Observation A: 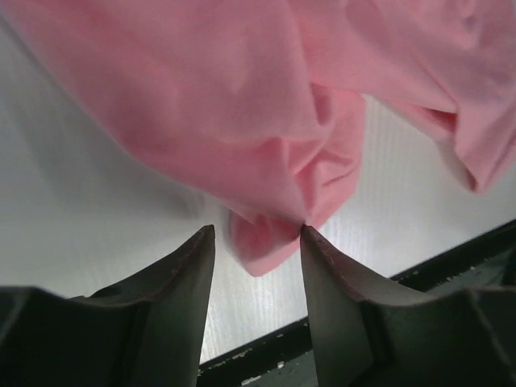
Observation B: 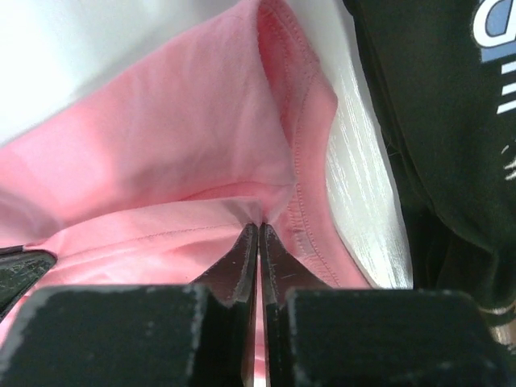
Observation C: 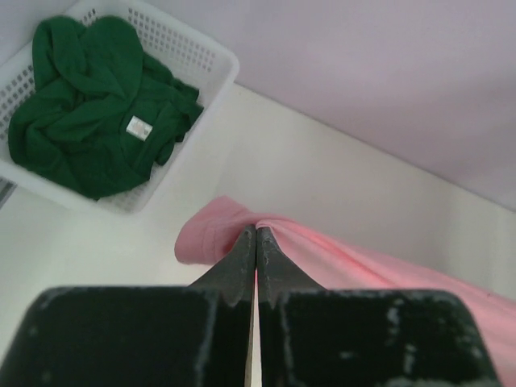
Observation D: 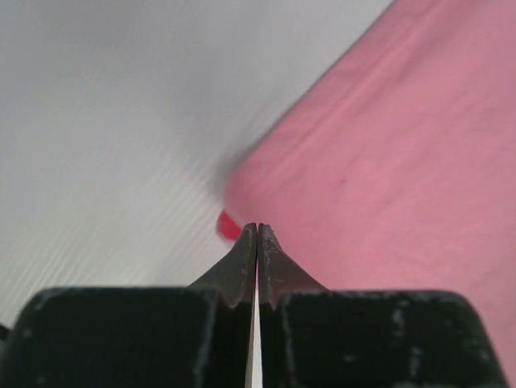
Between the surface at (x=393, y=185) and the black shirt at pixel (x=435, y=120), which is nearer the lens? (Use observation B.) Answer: The black shirt at pixel (x=435, y=120).
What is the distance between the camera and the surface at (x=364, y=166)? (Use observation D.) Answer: 208 mm.
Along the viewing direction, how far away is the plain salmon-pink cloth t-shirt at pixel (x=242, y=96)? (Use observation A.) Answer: 114 mm.
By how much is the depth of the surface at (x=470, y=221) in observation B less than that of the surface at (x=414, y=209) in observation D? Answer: 119 mm.
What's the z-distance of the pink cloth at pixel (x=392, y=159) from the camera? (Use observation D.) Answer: 207 mm.
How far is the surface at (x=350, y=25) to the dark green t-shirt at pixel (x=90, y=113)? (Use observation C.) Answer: 411 mm.
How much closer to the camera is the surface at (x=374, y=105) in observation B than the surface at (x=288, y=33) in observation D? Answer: 69 mm.
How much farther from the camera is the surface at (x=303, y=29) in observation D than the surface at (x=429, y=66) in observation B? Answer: 101 mm.
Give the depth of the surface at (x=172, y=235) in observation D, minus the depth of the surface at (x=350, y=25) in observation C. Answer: -236 mm.
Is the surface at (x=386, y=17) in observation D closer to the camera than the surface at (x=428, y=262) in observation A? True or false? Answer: True.
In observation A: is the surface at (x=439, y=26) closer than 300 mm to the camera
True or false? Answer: True.
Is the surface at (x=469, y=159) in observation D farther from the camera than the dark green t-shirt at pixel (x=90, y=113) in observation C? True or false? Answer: False.
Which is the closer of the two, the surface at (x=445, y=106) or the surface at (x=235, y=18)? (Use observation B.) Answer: The surface at (x=445, y=106).
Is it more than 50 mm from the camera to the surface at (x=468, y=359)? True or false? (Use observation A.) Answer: False.
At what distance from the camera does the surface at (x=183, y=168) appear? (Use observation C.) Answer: 539 mm.
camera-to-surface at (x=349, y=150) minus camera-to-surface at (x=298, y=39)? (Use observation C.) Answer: 146 mm.
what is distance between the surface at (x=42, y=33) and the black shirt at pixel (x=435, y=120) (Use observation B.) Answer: 188 mm.
